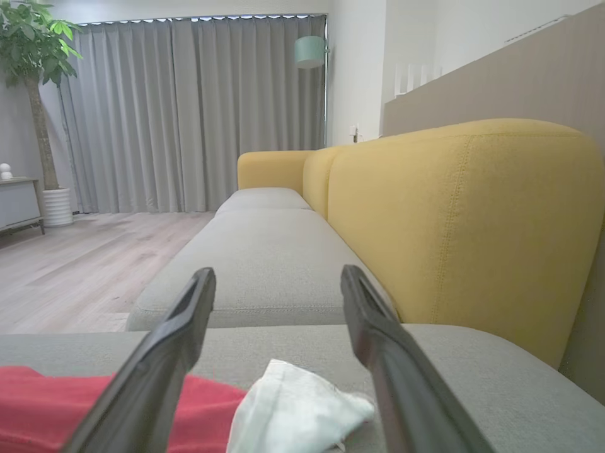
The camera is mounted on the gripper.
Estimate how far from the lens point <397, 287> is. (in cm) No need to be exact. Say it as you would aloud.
sixty-nine centimetres
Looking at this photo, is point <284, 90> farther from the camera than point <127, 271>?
yes
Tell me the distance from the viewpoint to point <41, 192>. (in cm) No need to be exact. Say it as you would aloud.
two hundred sixty-three centimetres
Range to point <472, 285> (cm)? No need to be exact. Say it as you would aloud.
fifty-seven centimetres
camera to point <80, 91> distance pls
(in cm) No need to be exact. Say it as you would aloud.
three hundred forty-one centimetres
